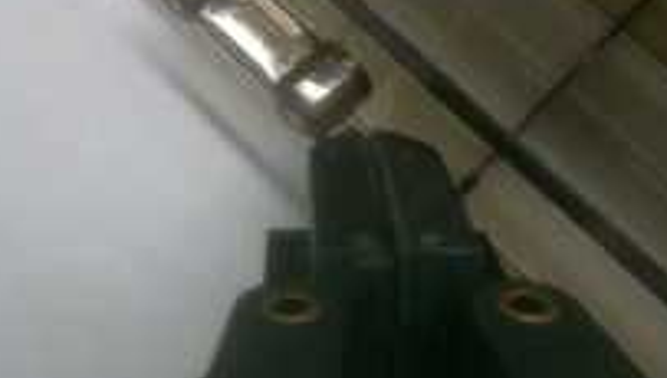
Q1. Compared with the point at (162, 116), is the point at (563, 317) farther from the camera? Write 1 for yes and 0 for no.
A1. 0

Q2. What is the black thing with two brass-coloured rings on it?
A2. It looks like the robot's own gripper, with its two fingers close together.

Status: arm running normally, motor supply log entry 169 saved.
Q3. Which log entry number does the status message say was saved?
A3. The status message says log entry 169 was saved.

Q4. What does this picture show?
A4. A black two-fingered gripper points toward a shiny metal piece, with a plain pale surface on the left and brownish panels crossed by dark lines on the right.

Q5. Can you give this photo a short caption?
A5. Gripper beside a shiny metal piece

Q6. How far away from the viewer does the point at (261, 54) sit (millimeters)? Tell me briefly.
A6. About 93 millimetres from the camera.

